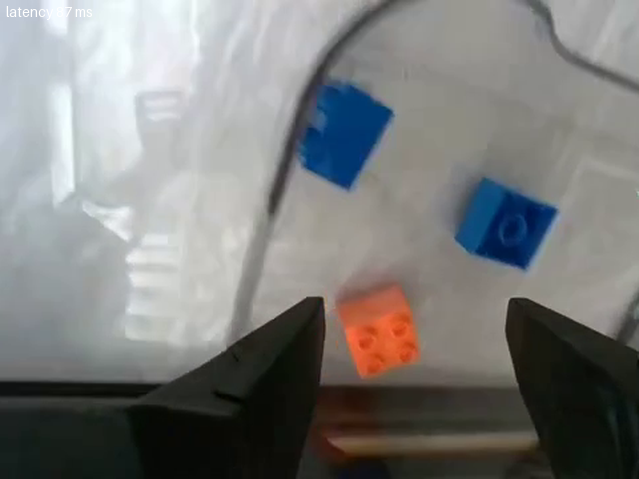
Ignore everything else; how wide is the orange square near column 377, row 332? 3.5 cm
